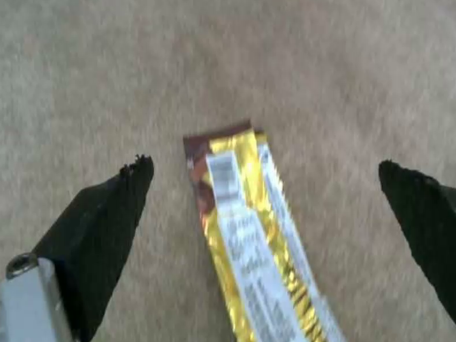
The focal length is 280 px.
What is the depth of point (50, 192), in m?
0.206
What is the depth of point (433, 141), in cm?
31.1
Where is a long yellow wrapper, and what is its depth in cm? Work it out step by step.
Position in the image: (257, 242)
Opposite edges: (213, 263), (296, 230)
Span in the image = √((296 - 213)² + (263 - 230)²) = 89 px
Physical span ≈ 7.0 cm
Depth = focal length × physical span / span in the image = 280 × 7.0 / 89 = 22.0 cm
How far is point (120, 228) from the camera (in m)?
0.093
